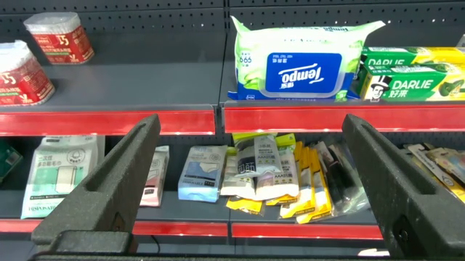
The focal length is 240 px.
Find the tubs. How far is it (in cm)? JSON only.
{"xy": [58, 36], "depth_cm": 44.1}
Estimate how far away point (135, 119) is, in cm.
36.8
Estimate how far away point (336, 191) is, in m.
0.64
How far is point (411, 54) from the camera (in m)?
0.36
